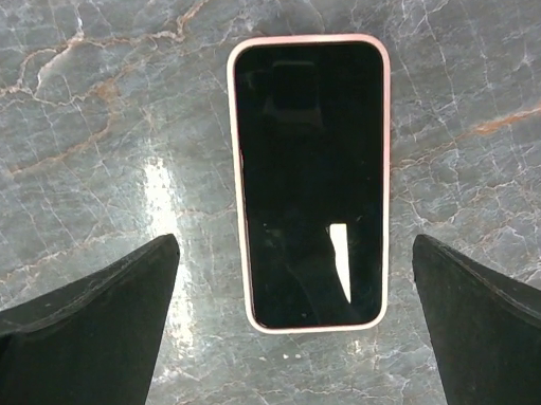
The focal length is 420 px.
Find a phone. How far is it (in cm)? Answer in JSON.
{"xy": [307, 94], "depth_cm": 19.5}
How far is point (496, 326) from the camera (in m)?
0.087
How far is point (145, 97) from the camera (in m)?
0.204
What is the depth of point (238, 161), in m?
0.200
